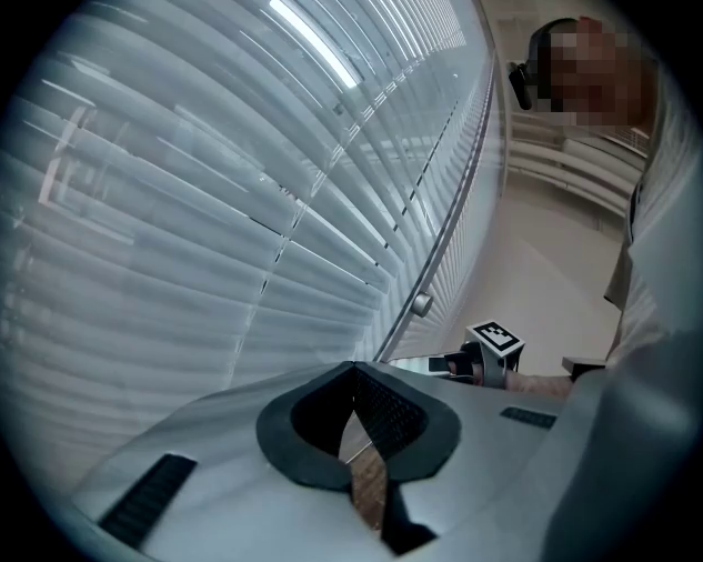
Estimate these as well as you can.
Question: Tell me which of point (314, 323) and point (291, 227) sits nearer to the lens.
1. point (291, 227)
2. point (314, 323)
Answer: 1

Question: Tell me which of point (360, 172) and point (335, 146) sits nearer to the lens.
1. point (360, 172)
2. point (335, 146)
Answer: 2

Question: Tell me which of point (425, 162) and point (207, 288) sits nearer to the lens.
1. point (207, 288)
2. point (425, 162)
Answer: 1

Question: What distance separates point (372, 302) from the camera?
1. 11 cm
2. 20 cm
Answer: 2

